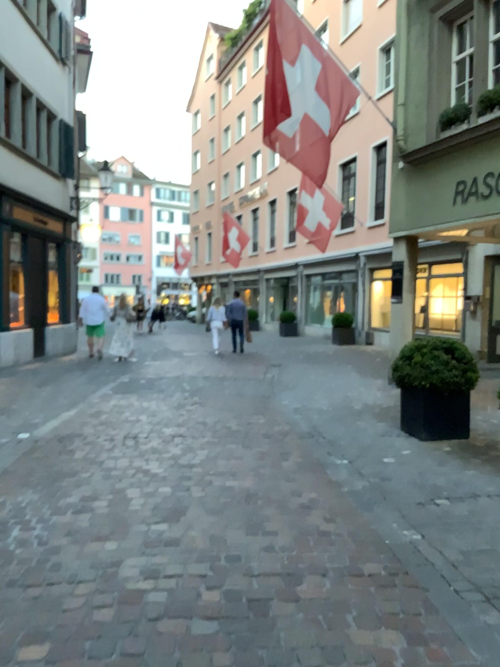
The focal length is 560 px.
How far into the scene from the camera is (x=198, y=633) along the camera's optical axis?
2186mm

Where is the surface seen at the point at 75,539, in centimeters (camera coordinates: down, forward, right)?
(114, 300, -93)

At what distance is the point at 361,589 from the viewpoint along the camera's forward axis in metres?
2.59

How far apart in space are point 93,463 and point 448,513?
2611mm

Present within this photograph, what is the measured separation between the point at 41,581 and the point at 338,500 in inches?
76.9

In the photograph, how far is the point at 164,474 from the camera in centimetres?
412

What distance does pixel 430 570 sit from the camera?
9.27 feet

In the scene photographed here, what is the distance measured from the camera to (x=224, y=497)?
367 centimetres

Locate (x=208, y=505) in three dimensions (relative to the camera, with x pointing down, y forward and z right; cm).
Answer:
(113, 352, -26)

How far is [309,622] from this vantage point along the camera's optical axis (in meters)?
2.29

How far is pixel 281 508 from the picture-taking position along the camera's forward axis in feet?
11.6

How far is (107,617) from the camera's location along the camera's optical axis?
89.1 inches

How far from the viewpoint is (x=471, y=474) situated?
14.3 ft

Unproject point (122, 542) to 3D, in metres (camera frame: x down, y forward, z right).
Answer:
(1.14, 2.97, -0.67)
